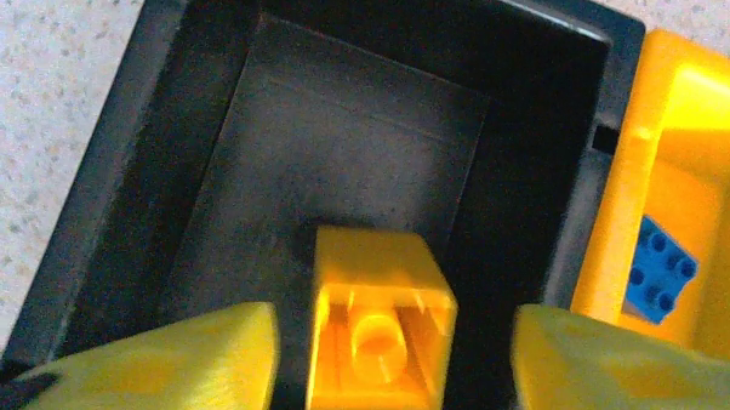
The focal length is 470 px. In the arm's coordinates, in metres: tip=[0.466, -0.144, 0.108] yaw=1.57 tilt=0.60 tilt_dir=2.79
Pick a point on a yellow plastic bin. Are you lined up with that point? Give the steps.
Yellow plastic bin: at (694, 166)
Going straight down, the gripper lands at: (374, 303)
Error right in the picture ~ 0.145 m
Error up in the picture ~ 0.038 m
Picture right, in the arm's axes = (cos(yaw), sin(yaw)) = (cos(1.57), sin(1.57)) = (0.001, 1.000)
Picture up, in the arm's axes = (-sin(yaw), cos(yaw)) = (-1.000, 0.001)
Move = error right * picture right + error up * picture up = 0.145 * (0.001, 1.000) + 0.038 * (-1.000, 0.001) = (-0.038, 0.145) m
New position = tip + move = (0.466, -0.144) + (-0.038, 0.145) = (0.428, 0.001) m
Length of the move = sqrt((-0.038)**2 + 0.145**2) = 0.150 m
Lined up (within 0.02 m)? 0.150 >= 0.02, so no
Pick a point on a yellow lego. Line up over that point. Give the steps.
Yellow lego: at (386, 307)
Going straight down, the gripper lands at: (374, 303)
Error right in the picture ~ 0.003 m
Error up in the picture ~ -0.001 m
Picture right, in the arm's axes = (cos(yaw), sin(yaw)) = (cos(1.57), sin(1.57)) = (0.001, 1.000)
Picture up, in the arm's axes = (-sin(yaw), cos(yaw)) = (-1.000, 0.001)
Move = error right * picture right + error up * picture up = 0.003 * (0.001, 1.000) + (-0.001) * (-1.000, 0.001) = (0.001, 0.003) m
New position = tip + move = (0.466, -0.144) + (0.001, 0.003) = (0.467, -0.141) m
Length of the move = sqrt(0.001**2 + 0.003**2) = 0.003 m
Lined up before the move (within 0.02 m)? 0.003 < 0.02, so yes
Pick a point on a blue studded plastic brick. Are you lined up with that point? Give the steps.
Blue studded plastic brick: at (661, 269)
Going straight down, the gripper lands at: (374, 303)
Error right in the picture ~ 0.123 m
Error up in the picture ~ -0.004 m
Picture right, in the arm's axes = (cos(yaw), sin(yaw)) = (cos(1.57), sin(1.57)) = (0.001, 1.000)
Picture up, in the arm's axes = (-sin(yaw), cos(yaw)) = (-1.000, 0.001)
Move = error right * picture right + error up * picture up = 0.123 * (0.001, 1.000) + (-0.004) * (-1.000, 0.001) = (0.004, 0.123) m
New position = tip + move = (0.466, -0.144) + (0.004, 0.123) = (0.470, -0.021) m
Length of the move = sqrt(0.004**2 + 0.123**2) = 0.123 m
Lined up (within 0.02 m)? 0.123 >= 0.02, so no
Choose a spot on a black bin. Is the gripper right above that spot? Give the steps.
Black bin: at (330, 67)
Going straight down, the gripper lands at: (374, 303)
Error right in the picture ~ -0.006 m
Error up in the picture ~ 0.076 m
Picture right, in the arm's axes = (cos(yaw), sin(yaw)) = (cos(1.57), sin(1.57)) = (0.001, 1.000)
Picture up, in the arm's axes = (-sin(yaw), cos(yaw)) = (-1.000, 0.001)
Move = error right * picture right + error up * picture up = -0.006 * (0.001, 1.000) + 0.076 * (-1.000, 0.001) = (-0.076, -0.006) m
New position = tip + move = (0.466, -0.144) + (-0.076, -0.006) = (0.390, -0.150) m
Length of the move = sqrt((-0.076)**2 + (-0.006)**2) = 0.076 m
Lined up (within 0.02 m)? 0.076 >= 0.02, so no
